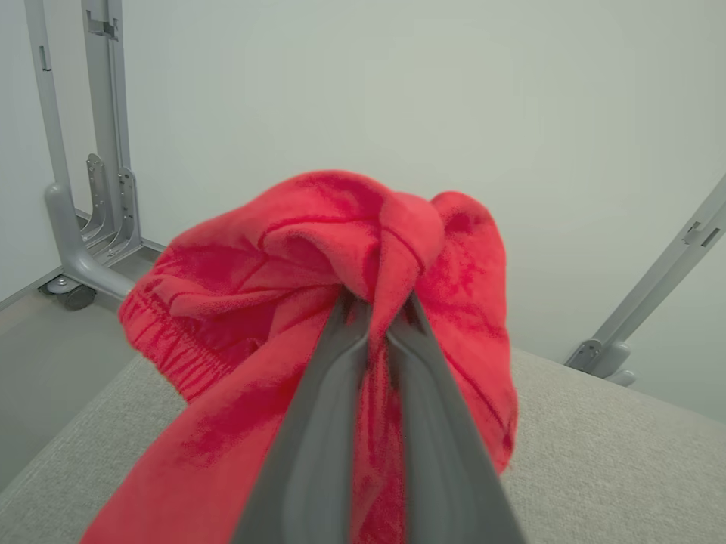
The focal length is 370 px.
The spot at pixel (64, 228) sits 26.0 inches from the camera.
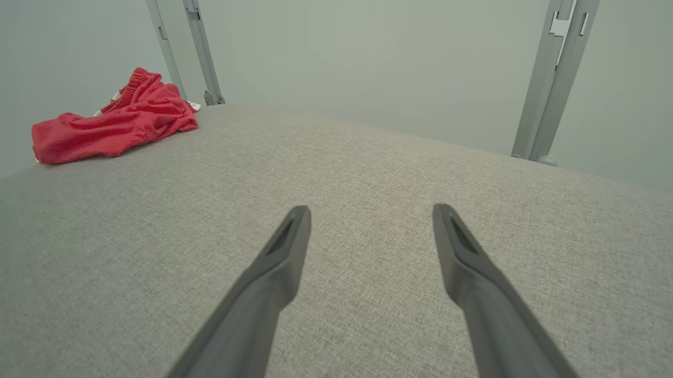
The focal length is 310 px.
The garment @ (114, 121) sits 16.6 inches from the camera.
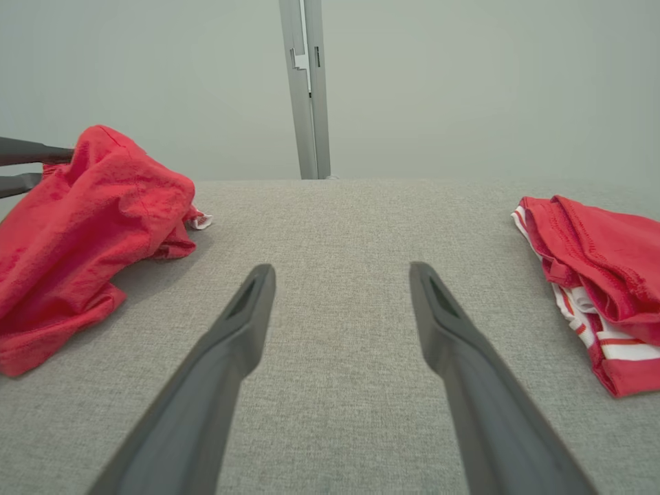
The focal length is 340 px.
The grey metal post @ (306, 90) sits 27.1 inches from the camera.
